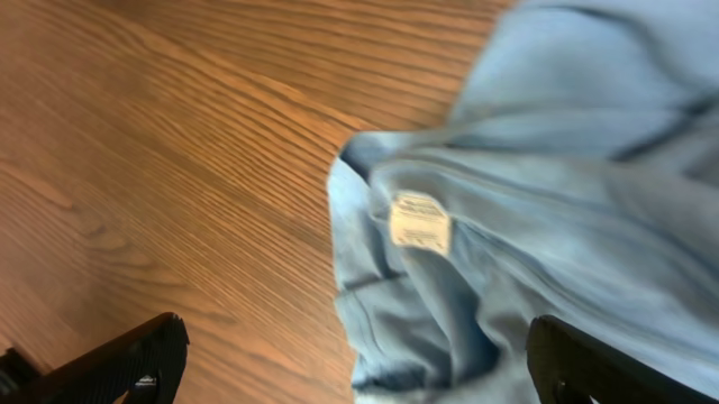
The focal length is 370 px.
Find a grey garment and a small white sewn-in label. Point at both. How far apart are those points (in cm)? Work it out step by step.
Grey garment: pixel (565, 167), depth ≈ 14.0 cm
Small white sewn-in label: pixel (420, 222), depth ≈ 16.4 cm
Difference in the image plane ≈ 5.6 cm
Depth difference = 16.4 - 14.0 = 2.4 cm
Total distance = √(difference in the image plane² + depth difference²) = √(5.6² + 2.4²) = 6.1 cm
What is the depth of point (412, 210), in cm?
16.2
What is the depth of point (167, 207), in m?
0.268
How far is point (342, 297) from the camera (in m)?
0.212
